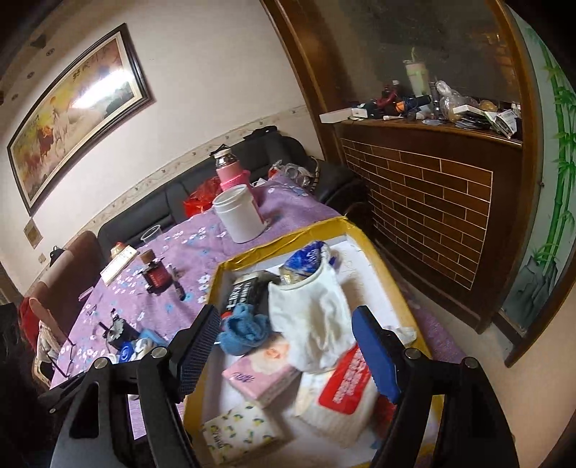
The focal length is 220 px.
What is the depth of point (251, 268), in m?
0.369
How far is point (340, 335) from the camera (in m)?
0.187
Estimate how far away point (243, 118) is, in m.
1.540
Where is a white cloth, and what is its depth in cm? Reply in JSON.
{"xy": [309, 311], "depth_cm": 20.5}
